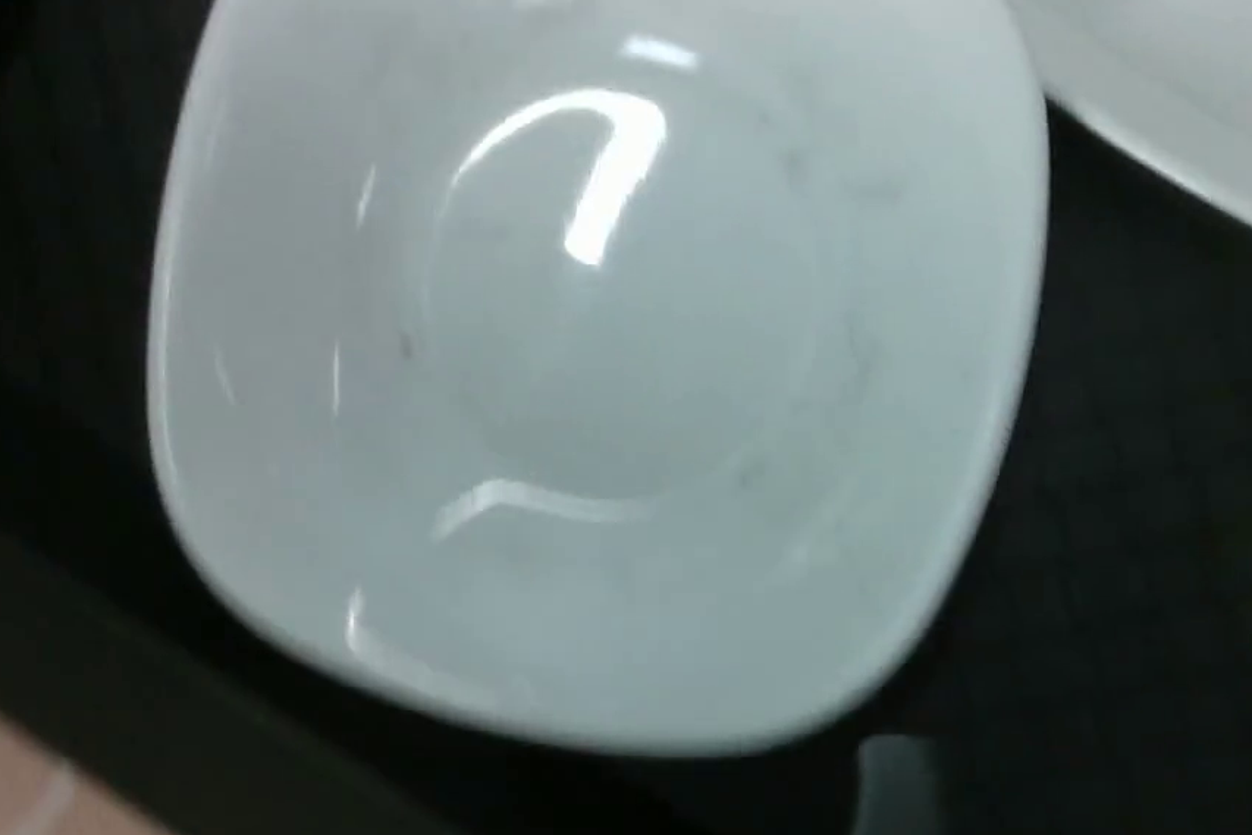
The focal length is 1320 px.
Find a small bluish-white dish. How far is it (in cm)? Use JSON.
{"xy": [601, 355], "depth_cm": 21.5}
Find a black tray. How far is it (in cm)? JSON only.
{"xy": [1246, 546], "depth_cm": 20.6}
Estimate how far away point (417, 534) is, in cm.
20.7
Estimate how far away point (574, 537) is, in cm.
21.2
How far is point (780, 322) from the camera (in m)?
0.212
